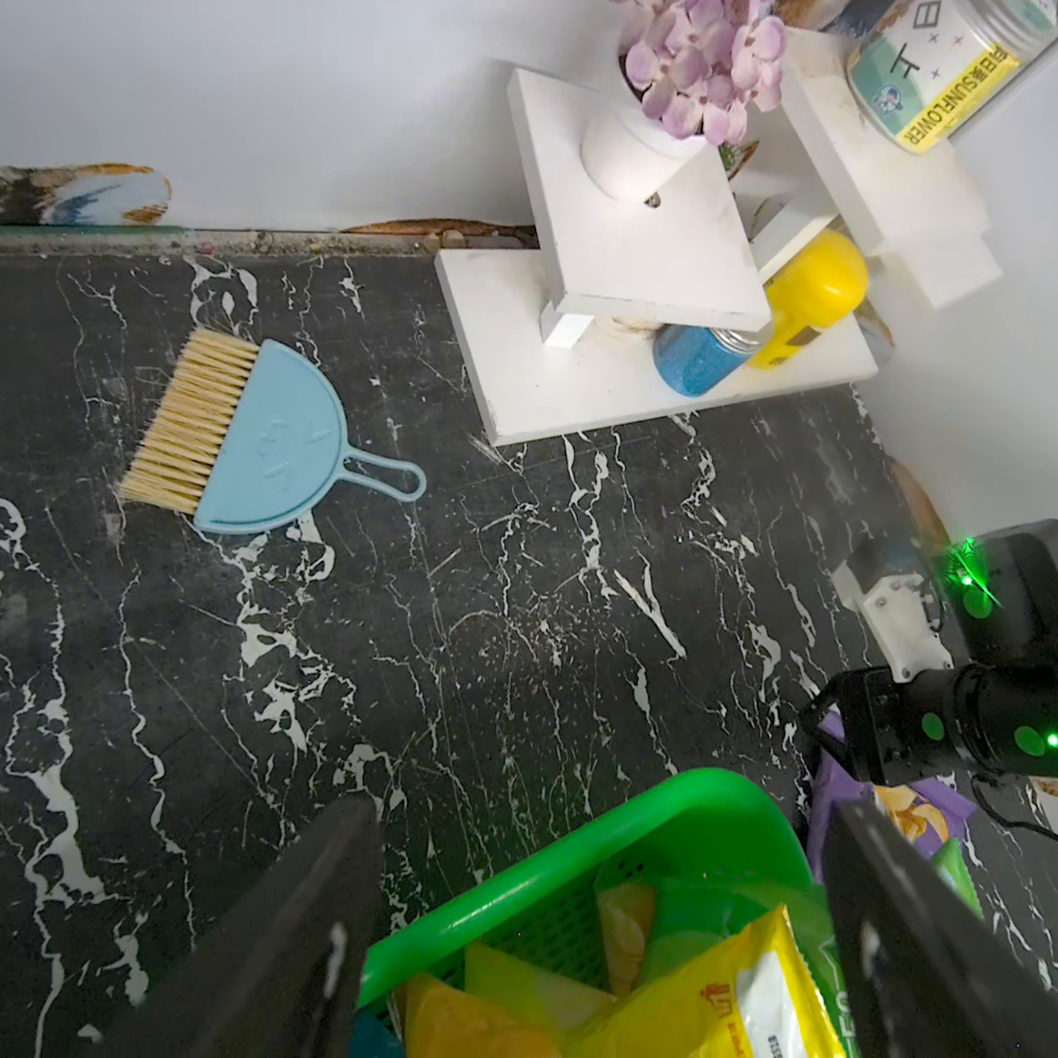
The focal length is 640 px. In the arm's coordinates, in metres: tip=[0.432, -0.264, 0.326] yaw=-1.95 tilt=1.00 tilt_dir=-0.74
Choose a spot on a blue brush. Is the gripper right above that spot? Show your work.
Blue brush: pixel (248, 435)
Spot straight below the gripper: (329, 806)
Error right in the image ≈ -0.078 m
Error up in the image ≈ 0.188 m
Image right, in the arm's axes = (cos(yaw), sin(yaw)) = (cos(-1.95), sin(-1.95)) = (-0.370, -0.929)
Image up, in the arm's axes = (-sin(yaw), cos(yaw)) = (0.929, -0.370)
Move = error right * image right + error up * image up = -0.078 * (-0.370, -0.929) + 0.188 * (0.929, -0.370) = (0.204, 0.003) m
Target = tip + move = (0.432, -0.264) + (0.204, 0.003) = (0.636, -0.261) m
Length of the move = sqrt(0.204^2 + 0.003^2) = 0.204 m
Lined up (within 0.02 m)? 0.204 >= 0.02, so no
